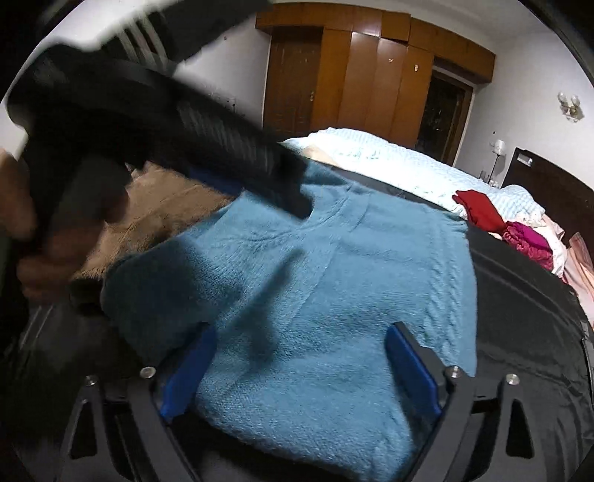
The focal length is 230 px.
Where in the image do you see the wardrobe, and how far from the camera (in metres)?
(371, 82), 2.247 metres

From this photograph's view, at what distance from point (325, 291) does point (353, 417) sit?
7.3cm

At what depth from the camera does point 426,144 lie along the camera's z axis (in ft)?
11.170

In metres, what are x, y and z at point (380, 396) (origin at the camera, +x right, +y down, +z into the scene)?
(0.036, 0.062, 0.085)

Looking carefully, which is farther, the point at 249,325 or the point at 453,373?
the point at 249,325

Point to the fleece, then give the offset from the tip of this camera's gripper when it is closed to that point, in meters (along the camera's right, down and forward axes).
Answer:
(175, 204), offset (-0.123, -0.091, 0.064)

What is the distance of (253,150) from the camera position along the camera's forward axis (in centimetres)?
6.7

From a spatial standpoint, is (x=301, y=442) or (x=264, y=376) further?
(x=264, y=376)

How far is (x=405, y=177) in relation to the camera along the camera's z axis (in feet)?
3.327

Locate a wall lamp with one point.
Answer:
[572, 105]

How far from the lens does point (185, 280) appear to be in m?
0.117

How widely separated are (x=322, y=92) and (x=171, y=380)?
136.24 inches

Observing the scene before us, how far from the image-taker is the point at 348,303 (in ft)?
0.409

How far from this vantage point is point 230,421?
76 mm

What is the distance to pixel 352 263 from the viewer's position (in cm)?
15.1

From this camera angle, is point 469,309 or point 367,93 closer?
point 469,309

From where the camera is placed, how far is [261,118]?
340.7 centimetres

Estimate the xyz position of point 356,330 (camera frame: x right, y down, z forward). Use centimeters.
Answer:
(2.9, 3.7, 11.3)

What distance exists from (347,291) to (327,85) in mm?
3376

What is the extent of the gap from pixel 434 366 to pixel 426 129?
4.633 metres
